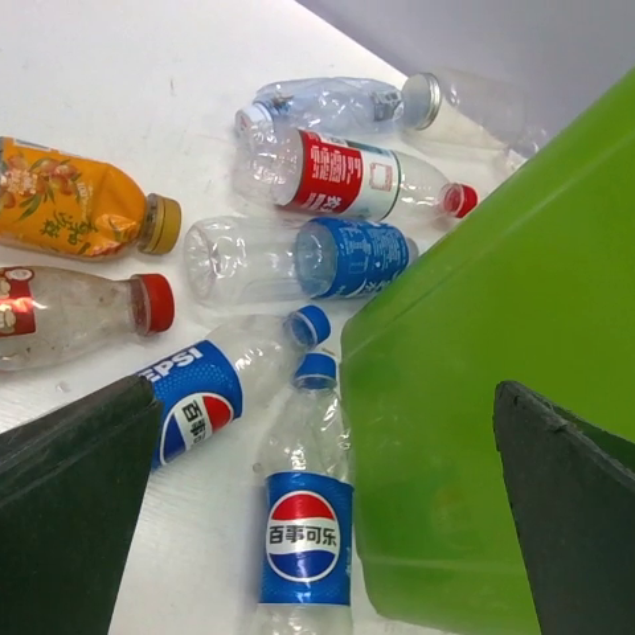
Q1. If this photo were flipped top to bottom, which half would the slanting bottle near 195,397 appear in, left or right?
A1. Left.

Q2. If the image centre were the origin and the x-axis pointed right, would the bin near 633,240's x value be positive or negative?
A2. Positive.

Q3. If this photo were rotated 180 degrees, would the bin near 633,240 end up left of centre?
A3. Yes.

Q4. To bring the slanting bottle near 195,397 and the gripper together by moving only the slanting bottle near 195,397, which way should it go in the camera view: left or right?
A4. Right.

